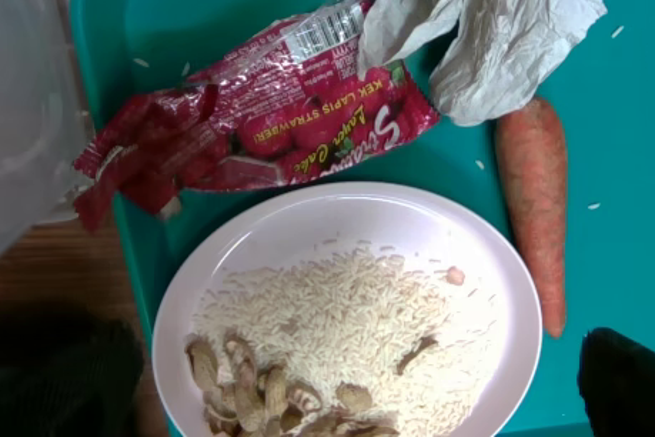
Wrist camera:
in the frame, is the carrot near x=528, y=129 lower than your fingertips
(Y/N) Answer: N.
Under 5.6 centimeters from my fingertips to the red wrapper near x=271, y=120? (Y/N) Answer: N
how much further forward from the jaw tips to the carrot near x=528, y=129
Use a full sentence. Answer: In the pointing direction, the distance still to close between the jaws and the carrot near x=528, y=129 is 4.3 inches.
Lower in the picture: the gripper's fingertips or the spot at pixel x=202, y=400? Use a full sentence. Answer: In the picture, the spot at pixel x=202, y=400 appears lower than the gripper's fingertips.
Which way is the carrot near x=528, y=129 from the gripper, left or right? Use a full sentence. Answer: Aligning the TCP with the carrot near x=528, y=129 requires a shift to the right.
